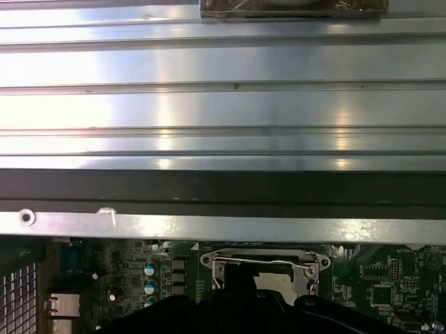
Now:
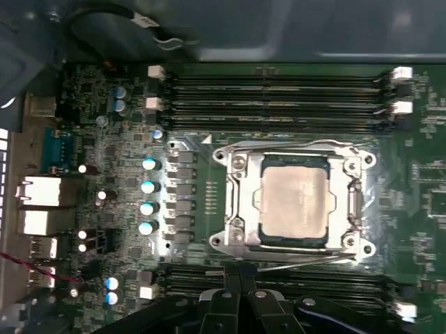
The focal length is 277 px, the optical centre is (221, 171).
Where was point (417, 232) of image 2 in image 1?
hidden
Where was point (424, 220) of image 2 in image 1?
[367, 308]
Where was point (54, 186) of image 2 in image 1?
[75, 300]
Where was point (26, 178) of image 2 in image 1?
[51, 295]
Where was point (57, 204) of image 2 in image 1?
[78, 314]
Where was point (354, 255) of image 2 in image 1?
out of view
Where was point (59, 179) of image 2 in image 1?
[78, 295]
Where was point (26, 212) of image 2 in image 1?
[54, 321]
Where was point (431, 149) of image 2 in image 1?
[374, 253]
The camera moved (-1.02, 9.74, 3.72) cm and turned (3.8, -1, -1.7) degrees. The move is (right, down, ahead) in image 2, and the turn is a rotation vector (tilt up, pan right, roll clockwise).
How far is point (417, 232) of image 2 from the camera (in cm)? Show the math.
In image 1: hidden, so can't triangulate
Depth by eye: about 17.2 cm
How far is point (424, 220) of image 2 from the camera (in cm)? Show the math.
In image 1: (367, 308)
Lens distortion: small
With the camera's turn undone = (367, 308) rotated by (-3.8, 1, 1.7) degrees = (374, 338)
Shift in y = 338 - 220 = 118 px
Pixels from centre = 338 - 171 = 167 px
Depth = (focal length * move down - pixels from centre * move ahead) / shift = (277 * 9.74 - 167 * 3.72) / 118 = (2697.98 - 621.24) / 118 = 2076.74 / 118 = 17.6 cm
